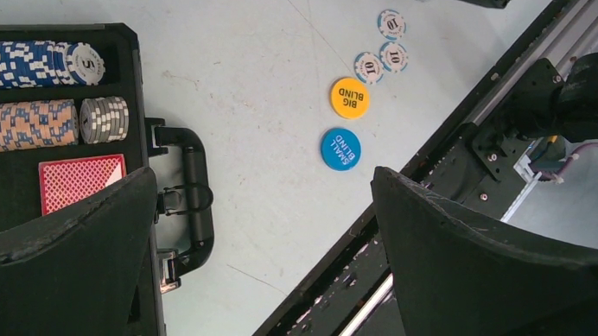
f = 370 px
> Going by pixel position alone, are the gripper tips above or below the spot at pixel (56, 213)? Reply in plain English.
In the photo, the gripper tips are above the spot at pixel (56, 213).
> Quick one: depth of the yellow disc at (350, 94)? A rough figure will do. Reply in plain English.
The yellow disc at (350, 94) is at a depth of 45 centimeters.
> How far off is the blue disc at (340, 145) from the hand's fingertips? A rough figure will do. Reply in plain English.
The blue disc at (340, 145) lies roughly 30 centimeters from the fingertips.
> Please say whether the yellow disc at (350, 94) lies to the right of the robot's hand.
yes
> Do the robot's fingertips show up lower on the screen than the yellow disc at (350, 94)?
Yes.
